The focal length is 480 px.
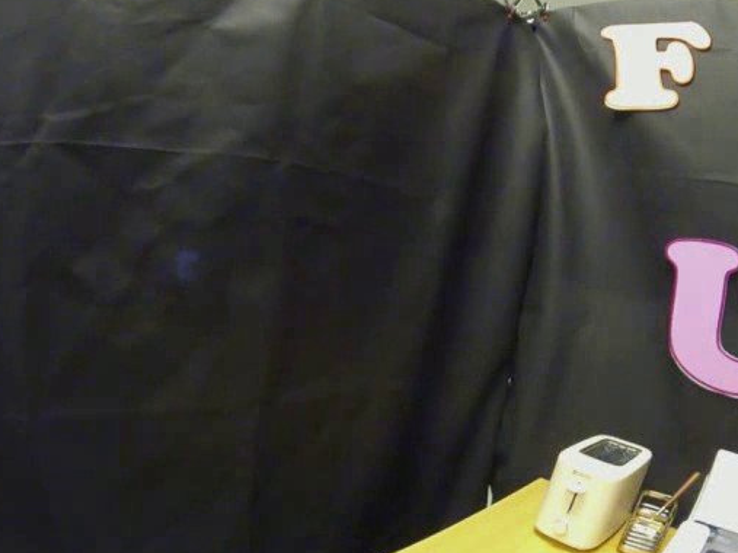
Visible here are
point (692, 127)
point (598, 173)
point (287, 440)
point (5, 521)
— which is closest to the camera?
point (5, 521)

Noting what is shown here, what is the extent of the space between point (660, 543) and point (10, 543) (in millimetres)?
960

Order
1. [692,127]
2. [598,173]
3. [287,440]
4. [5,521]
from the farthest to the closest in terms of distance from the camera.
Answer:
[598,173] → [692,127] → [287,440] → [5,521]

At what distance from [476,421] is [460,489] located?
0.608 ft

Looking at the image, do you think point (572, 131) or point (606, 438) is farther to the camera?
point (572, 131)

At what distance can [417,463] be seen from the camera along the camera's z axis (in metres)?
0.866

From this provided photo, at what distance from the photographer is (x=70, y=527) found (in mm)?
442

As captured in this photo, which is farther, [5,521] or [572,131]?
[572,131]

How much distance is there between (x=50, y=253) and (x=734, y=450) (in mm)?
1106

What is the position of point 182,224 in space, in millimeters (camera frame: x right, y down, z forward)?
(-236, -84, 565)

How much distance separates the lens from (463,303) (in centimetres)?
90.9

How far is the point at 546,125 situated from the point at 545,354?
0.614 meters

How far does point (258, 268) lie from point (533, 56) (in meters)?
0.974

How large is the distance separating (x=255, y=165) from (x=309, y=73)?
0.207 m

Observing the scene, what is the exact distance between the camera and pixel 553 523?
57.0cm

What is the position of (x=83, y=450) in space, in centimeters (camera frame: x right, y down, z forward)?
(-36.6, 23.2, 47.0)

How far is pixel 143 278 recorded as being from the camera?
53.3cm

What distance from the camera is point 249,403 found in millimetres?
617

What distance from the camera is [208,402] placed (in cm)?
58.0

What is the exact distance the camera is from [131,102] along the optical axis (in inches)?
20.29

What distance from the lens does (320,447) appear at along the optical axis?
0.689 meters

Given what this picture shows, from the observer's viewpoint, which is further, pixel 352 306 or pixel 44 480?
pixel 352 306

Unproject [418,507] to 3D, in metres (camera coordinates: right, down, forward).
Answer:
(0.111, 0.546, 0.863)
